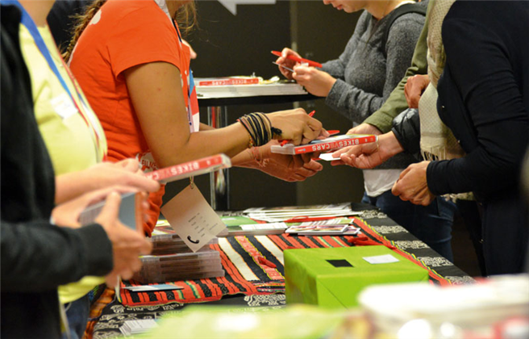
Q: What is the real-world size of the red striped packaging located at (325, 144) at its longest? A rough figure will do.
A: roughly 0.2 m
Q: Check which of the dark sweater located at (372, 69) and the white paper tag located at (193, 218) is farther from the camera.
A: the dark sweater
Q: Does the width of the stacked bracelet located at (258, 128) exceed 0.033 m?
A: yes
Q: how far is it the dark sweater located at (372, 69) to the white paper tag located at (193, 218)
A rough figure will do.
A: roughly 0.8 m
Q: check: width of the white paper tag located at (193, 218) < 0.03 m?
A: no
Q: Find the depth of the red striped packaging located at (325, 144). A rough figure will do.
A: roughly 1.8 m
